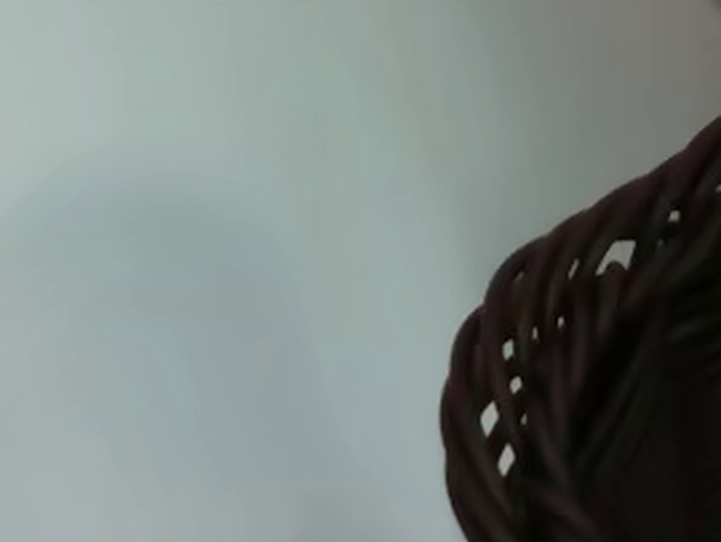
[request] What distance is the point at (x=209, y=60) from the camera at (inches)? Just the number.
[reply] 12.9
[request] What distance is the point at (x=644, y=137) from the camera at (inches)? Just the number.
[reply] 12.7
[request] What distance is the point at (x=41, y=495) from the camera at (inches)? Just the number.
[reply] 11.7
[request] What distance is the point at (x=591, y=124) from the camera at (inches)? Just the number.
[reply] 12.8
